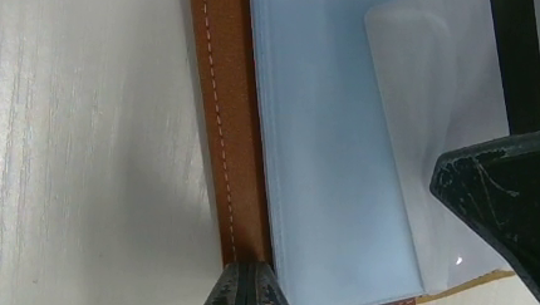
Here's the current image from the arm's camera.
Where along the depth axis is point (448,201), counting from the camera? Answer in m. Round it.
0.14 m.
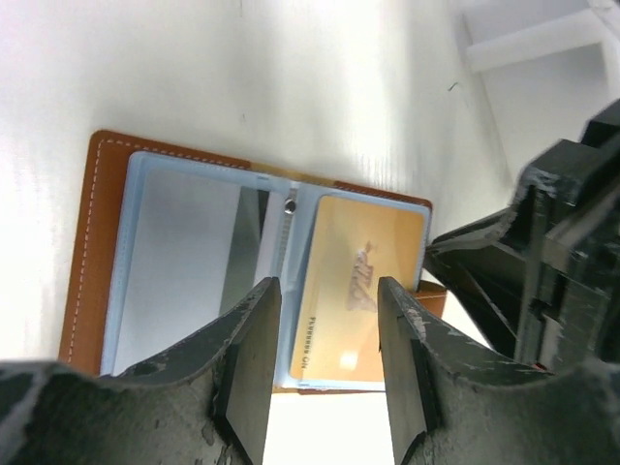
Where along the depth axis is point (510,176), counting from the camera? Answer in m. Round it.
0.26 m.
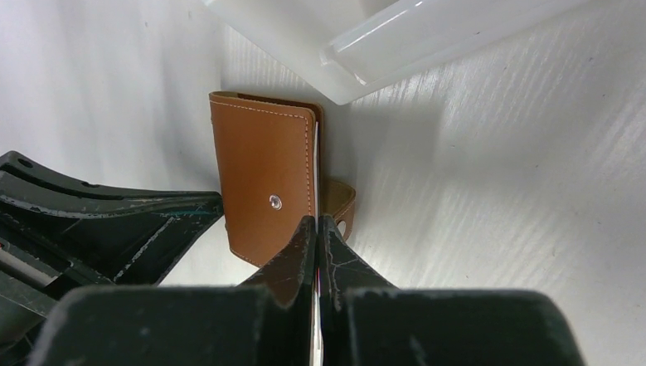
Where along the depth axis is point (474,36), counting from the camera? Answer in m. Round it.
0.11 m.
